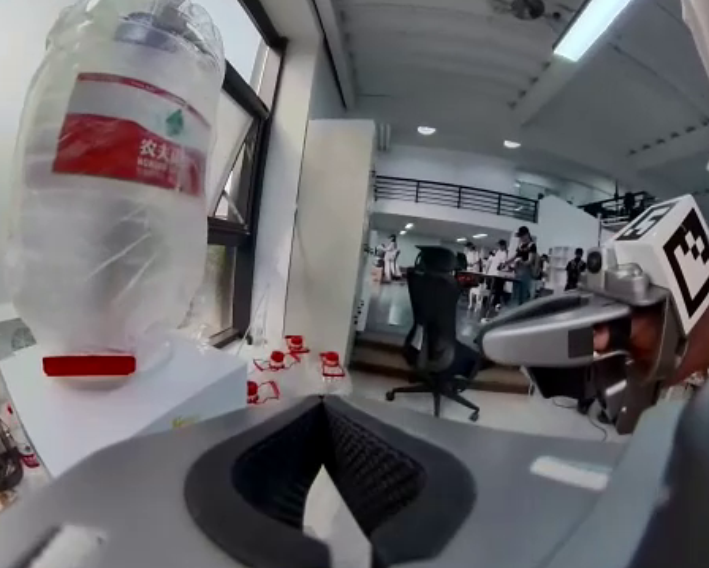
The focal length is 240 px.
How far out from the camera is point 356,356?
213.5 centimetres

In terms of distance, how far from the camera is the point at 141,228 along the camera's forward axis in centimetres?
16.9

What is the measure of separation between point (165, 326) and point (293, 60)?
6.151 feet

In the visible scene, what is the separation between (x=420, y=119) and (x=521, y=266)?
2.69 meters

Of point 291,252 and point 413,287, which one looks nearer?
point 291,252

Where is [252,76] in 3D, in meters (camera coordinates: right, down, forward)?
(-0.645, -1.411, 1.212)

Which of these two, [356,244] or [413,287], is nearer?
[356,244]

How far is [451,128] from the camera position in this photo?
8.121ft

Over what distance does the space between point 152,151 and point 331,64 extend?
7.464 ft

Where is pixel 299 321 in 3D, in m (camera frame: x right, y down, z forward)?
(-0.329, 0.233, 1.413)

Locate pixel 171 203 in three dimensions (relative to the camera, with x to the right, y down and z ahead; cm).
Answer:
(-18.5, -8.4, 19.6)

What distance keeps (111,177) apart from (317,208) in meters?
1.25

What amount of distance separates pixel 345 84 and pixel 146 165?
8.377 feet

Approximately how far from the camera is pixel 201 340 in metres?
0.97

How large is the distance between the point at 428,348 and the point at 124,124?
1.60m

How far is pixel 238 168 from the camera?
128.6 cm

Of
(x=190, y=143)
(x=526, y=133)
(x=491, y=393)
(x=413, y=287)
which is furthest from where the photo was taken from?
(x=526, y=133)

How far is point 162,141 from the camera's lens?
165 millimetres

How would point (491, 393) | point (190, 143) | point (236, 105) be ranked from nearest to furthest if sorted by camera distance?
point (190, 143) → point (236, 105) → point (491, 393)

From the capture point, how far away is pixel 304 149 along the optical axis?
1298 mm

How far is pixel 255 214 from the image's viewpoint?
134.9 centimetres

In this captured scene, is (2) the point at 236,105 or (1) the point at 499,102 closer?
(2) the point at 236,105

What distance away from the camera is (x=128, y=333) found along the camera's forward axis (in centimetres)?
18.3
